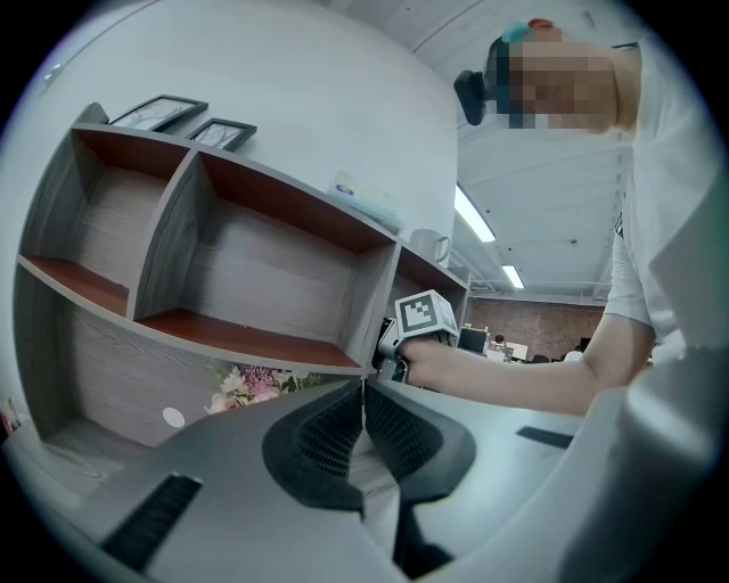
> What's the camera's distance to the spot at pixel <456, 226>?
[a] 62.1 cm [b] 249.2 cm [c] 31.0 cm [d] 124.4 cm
b
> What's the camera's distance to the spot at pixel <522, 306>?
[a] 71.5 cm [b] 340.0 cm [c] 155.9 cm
b
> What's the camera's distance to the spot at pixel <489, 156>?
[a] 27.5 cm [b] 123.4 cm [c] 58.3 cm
b
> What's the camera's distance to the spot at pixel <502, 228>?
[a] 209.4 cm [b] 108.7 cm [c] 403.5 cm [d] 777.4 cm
a
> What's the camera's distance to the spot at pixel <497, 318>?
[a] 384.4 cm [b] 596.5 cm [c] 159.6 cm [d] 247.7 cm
a
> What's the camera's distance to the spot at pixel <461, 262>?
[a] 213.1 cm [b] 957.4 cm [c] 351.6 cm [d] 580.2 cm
c
